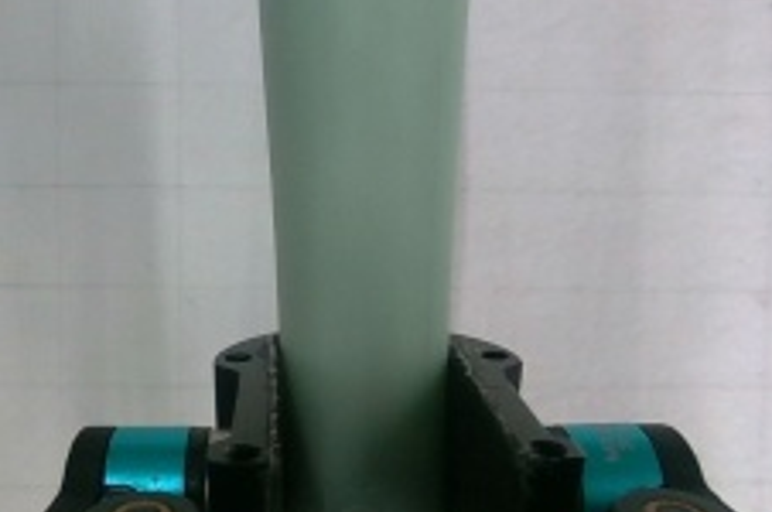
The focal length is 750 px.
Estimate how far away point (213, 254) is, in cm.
14.3
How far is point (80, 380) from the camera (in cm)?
14.3
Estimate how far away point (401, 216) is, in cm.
8.4
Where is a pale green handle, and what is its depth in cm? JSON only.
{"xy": [360, 18], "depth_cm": 7.6}
